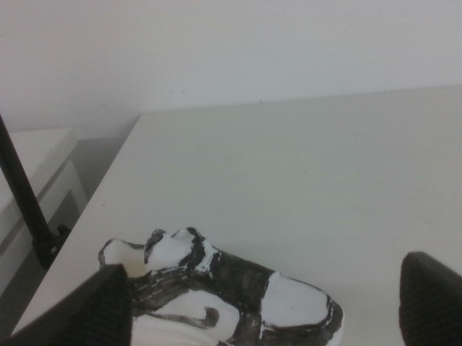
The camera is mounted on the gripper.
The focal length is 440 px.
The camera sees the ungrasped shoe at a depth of 0.256m.
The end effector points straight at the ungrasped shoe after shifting 0.012m to the left and 0.095m down.
